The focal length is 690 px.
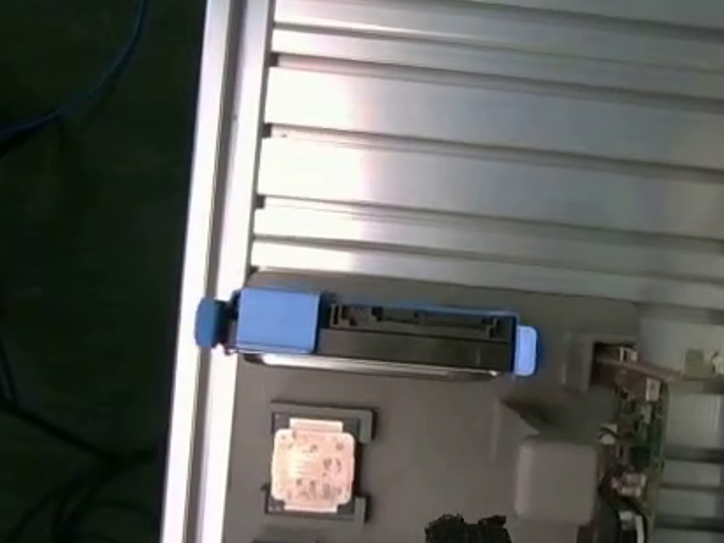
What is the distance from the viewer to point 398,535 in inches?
14.57

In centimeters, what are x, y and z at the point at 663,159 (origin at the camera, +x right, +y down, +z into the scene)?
(17.1, -6.4, 38.3)

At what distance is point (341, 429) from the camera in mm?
366

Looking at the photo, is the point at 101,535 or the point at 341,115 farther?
the point at 101,535

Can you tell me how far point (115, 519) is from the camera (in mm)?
1230

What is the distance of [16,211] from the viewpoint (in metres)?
1.269

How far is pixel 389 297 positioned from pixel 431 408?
0.214 ft

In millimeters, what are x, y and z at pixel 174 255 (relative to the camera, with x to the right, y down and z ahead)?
(-321, -25, 1244)

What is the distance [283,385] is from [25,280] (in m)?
1.030

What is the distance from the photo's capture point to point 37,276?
1.259m

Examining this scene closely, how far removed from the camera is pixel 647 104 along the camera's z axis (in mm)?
388

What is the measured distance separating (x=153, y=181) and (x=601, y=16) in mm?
993

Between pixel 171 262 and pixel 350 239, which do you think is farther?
pixel 171 262

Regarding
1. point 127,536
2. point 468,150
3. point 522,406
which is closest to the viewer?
point 522,406

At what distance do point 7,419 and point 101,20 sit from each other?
71.4 centimetres

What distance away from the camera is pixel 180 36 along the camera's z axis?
1273 millimetres

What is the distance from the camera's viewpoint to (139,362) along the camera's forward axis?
1.237 m

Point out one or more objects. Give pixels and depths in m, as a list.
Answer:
- CPU chip (313, 466): 0.363 m
- tray (550, 447): 0.236 m
